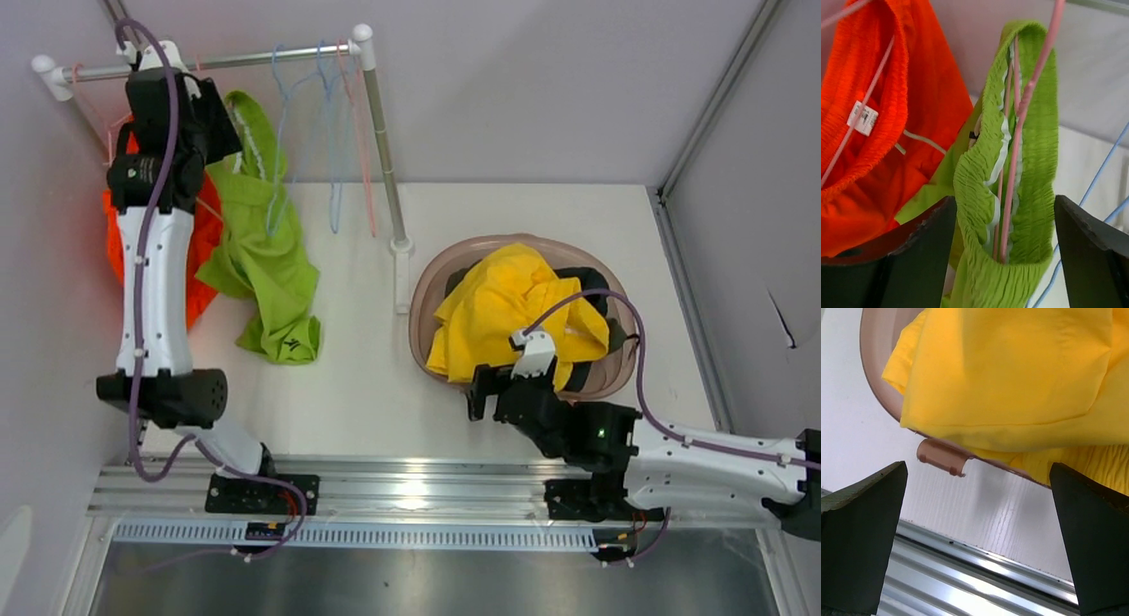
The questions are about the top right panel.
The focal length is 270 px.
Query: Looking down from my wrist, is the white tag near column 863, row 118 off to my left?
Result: Yes.
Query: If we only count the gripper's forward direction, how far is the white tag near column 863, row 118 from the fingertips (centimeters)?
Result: 15.9cm.
